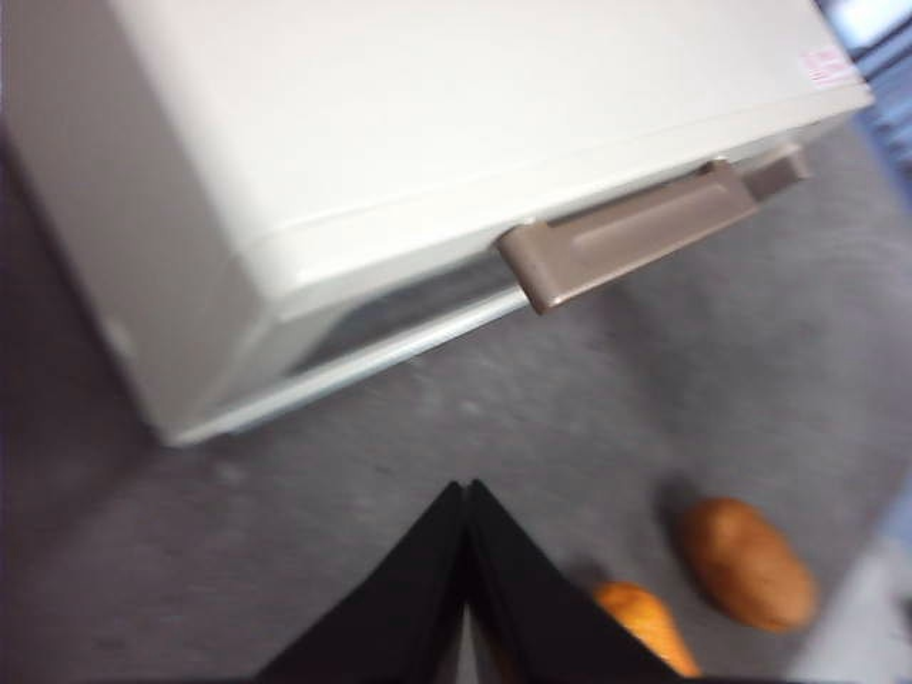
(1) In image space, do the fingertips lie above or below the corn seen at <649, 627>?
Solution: The fingertips appear above the corn seen at <649, 627> in the image.
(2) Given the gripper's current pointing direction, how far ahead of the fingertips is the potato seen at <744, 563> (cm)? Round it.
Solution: It's 22 centimetres.
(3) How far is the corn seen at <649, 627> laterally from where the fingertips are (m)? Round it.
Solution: Just about 0.10 metres to the right.
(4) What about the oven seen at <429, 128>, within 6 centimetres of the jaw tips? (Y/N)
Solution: N
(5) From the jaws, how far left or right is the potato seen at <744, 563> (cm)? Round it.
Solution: From here, 17 centimetres to the right.
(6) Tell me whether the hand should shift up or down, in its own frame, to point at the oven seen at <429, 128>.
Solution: Move up.
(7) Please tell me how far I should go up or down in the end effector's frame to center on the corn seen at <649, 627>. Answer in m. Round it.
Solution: Shift 0.20 metres down.
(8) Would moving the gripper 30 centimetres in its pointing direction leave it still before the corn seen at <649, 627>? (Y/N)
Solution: N
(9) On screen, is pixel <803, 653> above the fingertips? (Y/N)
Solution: N.
